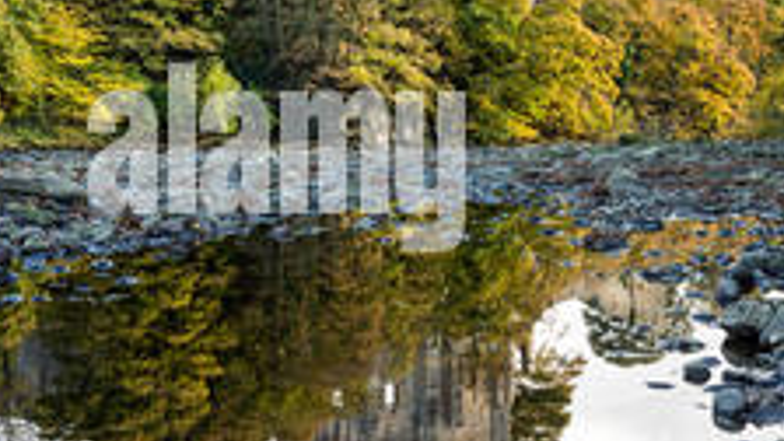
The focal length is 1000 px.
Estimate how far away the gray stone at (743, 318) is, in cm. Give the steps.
Opposite edges: (720, 319), (771, 319)
Physical span ≈ 24.7 cm
Apparent span = 771 - 720 = 51 px
Depth = focal length · physical span / apparent span = 1000 · 24.7 / 51 = 484.3 cm
